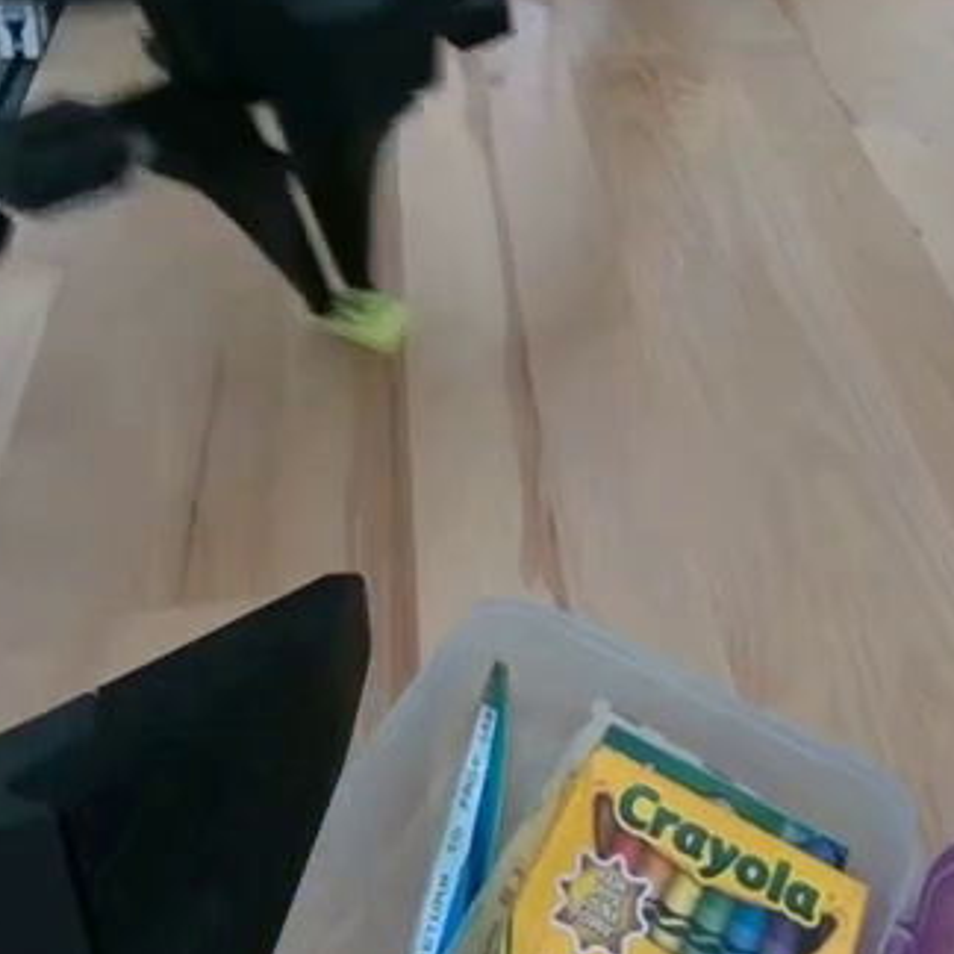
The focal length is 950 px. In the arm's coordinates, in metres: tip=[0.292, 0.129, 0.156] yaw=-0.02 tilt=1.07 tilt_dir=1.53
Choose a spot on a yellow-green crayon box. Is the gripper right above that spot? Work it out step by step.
Yellow-green crayon box: pixel (666, 887)
Where the gripper would land: (647, 911)
Gap right in the image ≈ 0.005 m
Gap up in the image ≈ 0.005 m
Image right, in the arm's axes = (cos(yaw), sin(yaw)) = (cos(-0.02), sin(-0.02)) = (1.000, -0.020)
Image up, in the arm's axes = (-sin(yaw), cos(yaw)) = (0.020, 1.000)
Move = gap right × image right + gap up × image up = 0.005 × (1.000, -0.020) + 0.005 × (0.020, 1.000) = (0.005, 0.005) m
Target = tip + move = (0.292, 0.129) + (0.005, 0.005) = (0.297, 0.134) m
Length of the move = √(0.005² + 0.005²) = 0.007 m
Lined up (within 0.02 m)? 0.007 < 0.02, so yes
